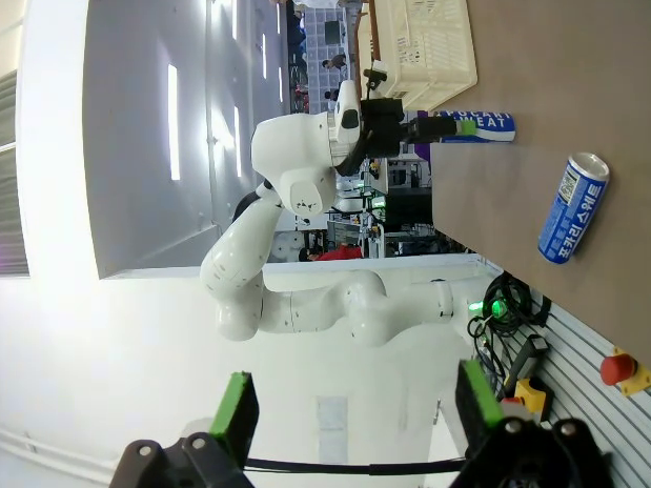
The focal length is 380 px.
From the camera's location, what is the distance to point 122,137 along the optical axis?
214.8 cm

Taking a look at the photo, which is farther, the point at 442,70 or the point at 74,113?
the point at 74,113

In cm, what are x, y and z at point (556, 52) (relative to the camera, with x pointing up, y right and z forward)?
(25.3, 30.0, 38.5)

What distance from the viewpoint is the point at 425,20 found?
2.094 feet

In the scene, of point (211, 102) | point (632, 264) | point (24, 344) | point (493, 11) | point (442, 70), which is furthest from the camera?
point (211, 102)

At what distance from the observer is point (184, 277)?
182.6cm

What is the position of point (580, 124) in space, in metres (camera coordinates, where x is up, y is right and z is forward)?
(0.146, 0.307, 0.370)

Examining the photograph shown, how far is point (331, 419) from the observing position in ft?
6.33

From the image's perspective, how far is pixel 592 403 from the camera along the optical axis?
19.16 inches

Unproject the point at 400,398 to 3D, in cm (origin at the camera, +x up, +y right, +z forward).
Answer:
(-83.6, 40.6, 191.8)

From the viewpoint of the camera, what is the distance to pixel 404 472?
1.905ft

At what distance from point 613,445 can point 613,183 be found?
41.2cm

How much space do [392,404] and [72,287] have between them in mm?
1950

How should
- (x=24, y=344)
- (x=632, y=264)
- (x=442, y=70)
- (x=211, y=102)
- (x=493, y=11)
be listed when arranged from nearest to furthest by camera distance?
(x=632, y=264) < (x=493, y=11) < (x=442, y=70) < (x=24, y=344) < (x=211, y=102)

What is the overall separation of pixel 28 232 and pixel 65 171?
482 millimetres

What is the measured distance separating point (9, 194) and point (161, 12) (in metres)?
1.81

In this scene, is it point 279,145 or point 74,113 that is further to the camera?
point 74,113

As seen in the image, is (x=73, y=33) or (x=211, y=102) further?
(x=211, y=102)

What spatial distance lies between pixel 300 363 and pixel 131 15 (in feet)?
8.37

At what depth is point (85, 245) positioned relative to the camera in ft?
5.96

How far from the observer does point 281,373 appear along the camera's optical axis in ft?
6.15

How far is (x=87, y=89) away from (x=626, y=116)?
2.36 meters

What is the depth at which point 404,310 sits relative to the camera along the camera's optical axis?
3.047ft
